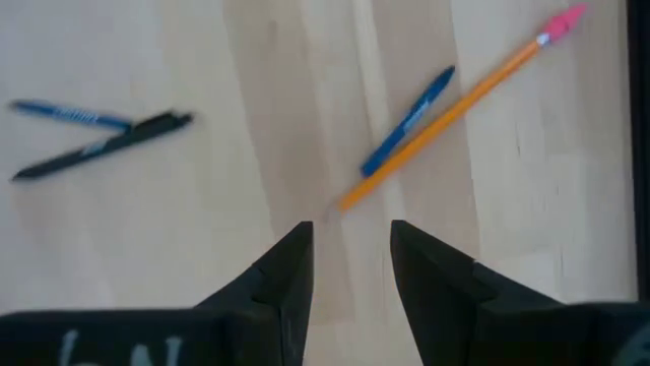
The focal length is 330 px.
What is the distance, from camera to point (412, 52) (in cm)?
20.8

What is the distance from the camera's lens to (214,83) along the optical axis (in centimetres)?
22.2

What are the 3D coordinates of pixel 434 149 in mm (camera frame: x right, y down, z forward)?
(72, -21, 219)

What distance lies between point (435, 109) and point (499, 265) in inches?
4.68

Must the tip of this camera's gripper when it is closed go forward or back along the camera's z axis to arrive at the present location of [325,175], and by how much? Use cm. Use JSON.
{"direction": "forward", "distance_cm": 11.9}

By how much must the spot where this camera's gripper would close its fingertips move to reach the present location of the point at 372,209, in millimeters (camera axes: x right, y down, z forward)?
(22, 1, 121)

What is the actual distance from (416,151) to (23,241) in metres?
0.30

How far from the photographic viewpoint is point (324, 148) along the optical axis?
224mm

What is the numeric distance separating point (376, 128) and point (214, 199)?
4.89 inches

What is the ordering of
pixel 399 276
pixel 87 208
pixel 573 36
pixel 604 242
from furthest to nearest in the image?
pixel 87 208 > pixel 604 242 > pixel 573 36 > pixel 399 276

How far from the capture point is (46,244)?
255 mm

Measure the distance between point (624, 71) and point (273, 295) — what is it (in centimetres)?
25.4

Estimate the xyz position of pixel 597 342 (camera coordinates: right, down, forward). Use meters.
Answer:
(0.031, 0.018, 0.037)

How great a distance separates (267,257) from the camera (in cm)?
7.7

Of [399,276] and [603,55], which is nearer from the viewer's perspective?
[399,276]

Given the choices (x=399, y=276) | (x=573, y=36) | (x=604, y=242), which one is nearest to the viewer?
(x=399, y=276)

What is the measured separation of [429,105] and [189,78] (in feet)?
0.52

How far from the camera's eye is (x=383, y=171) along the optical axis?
0.22 meters

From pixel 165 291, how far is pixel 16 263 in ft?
0.40

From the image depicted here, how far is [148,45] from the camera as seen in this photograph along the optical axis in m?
0.22

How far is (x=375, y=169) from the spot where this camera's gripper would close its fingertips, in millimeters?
118

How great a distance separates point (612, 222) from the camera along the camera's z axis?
219 mm

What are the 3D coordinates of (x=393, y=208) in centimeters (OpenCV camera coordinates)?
(4.7, 1.8, 22.9)

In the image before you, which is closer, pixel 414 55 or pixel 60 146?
pixel 414 55

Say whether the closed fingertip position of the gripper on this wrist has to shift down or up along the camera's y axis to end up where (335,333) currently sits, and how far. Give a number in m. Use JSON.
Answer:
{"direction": "down", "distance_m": 0.097}

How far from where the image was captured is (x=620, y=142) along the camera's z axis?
0.21 m
